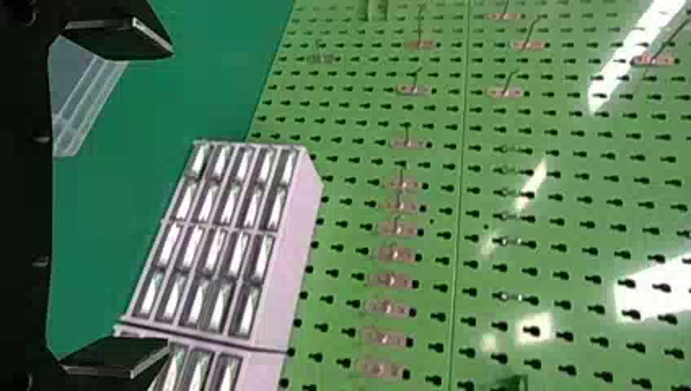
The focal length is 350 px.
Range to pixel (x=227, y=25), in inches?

29.0 inches

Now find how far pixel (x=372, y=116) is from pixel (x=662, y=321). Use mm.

644 millimetres

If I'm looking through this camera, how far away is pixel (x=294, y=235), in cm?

60.8 centimetres

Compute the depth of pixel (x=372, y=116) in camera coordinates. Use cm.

81.1 centimetres

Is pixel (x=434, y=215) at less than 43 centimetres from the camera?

No

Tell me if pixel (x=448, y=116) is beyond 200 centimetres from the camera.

No

